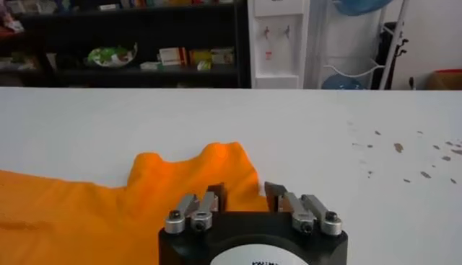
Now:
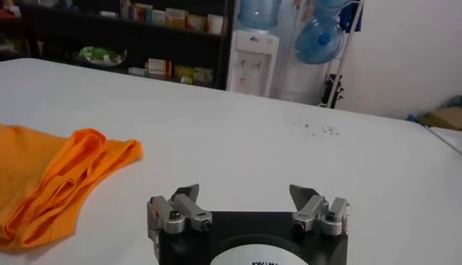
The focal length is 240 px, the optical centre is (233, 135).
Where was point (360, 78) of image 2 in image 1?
[431, 19]
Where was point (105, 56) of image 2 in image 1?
[113, 56]
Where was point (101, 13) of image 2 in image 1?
[100, 8]
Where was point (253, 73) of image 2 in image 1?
[282, 43]
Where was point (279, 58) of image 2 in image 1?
[313, 17]
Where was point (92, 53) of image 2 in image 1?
[100, 55]
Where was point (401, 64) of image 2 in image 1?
out of view
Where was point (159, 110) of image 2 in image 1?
[112, 160]
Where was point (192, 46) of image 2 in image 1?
[204, 24]
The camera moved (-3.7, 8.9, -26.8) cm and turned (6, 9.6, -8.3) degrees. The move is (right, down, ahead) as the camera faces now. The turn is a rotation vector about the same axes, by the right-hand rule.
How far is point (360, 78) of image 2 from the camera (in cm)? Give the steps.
Match in image 1: (431, 19)
Lens distortion: small
Corrected for the turn = (431, 19) rotated by (-6, -9.6, 8.3) degrees = (376, 82)
Parallax in x = 376 - 360 = 16 px
Pixels from centre = 376 - 233 = 143 px
Depth = (focal length * move right - pixels from centre * move ahead) / parallax = (240 * (-3.7) - 143 * (-26.8)) / 16 = (-888 - (-3832.4)) / 16 = 2944.4 / 16 = 184.0 cm
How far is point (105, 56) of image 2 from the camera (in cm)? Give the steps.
Match in image 1: (113, 56)
Lens distortion: small
Corrected for the turn = (113, 56) rotated by (-6, -9.6, 8.3) degrees = (75, 56)
Parallax in x = 75 - 105 = -30 px
Pixels from centre = 75 - 233 = -158 px
Depth = (focal length * move right - pixels from centre * move ahead) / parallax = (240 * (-3.7) - (-158) * (-26.8)) / (-30) = (-888 - 4234.4) / (-30) = -5122.4 / (-30) = 170.7 cm
